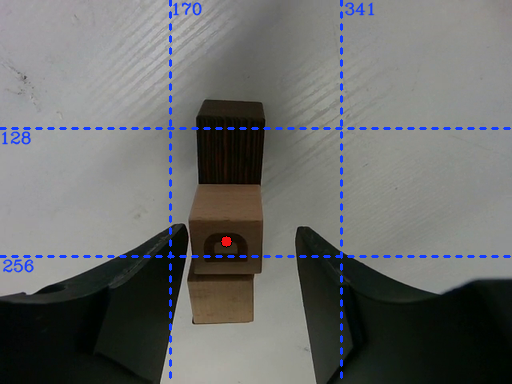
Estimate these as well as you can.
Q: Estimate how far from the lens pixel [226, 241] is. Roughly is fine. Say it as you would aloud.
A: thirteen centimetres
